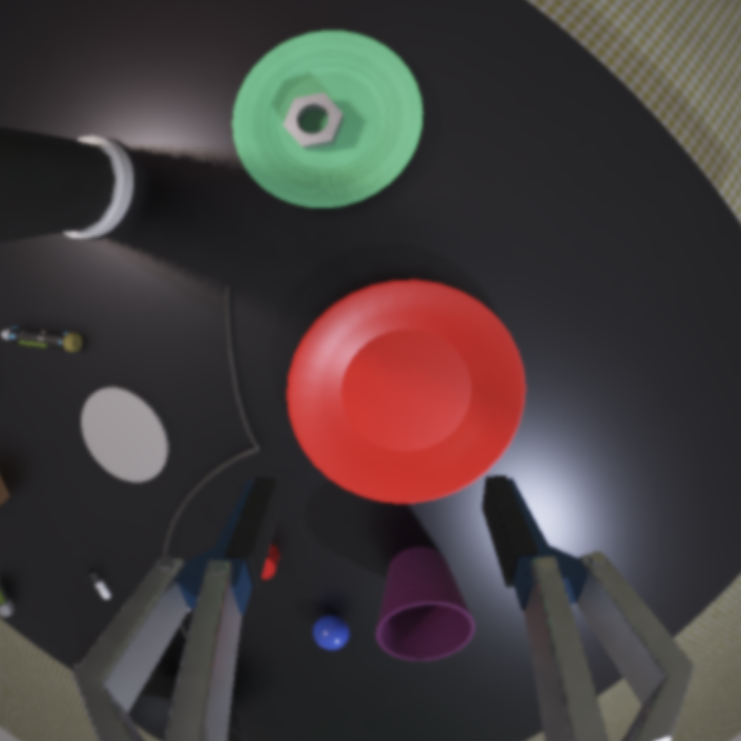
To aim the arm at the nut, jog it 51 mm left and 172 mm up.
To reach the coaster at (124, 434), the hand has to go left.
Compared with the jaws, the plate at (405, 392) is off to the right.
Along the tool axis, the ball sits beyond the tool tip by 180 mm.
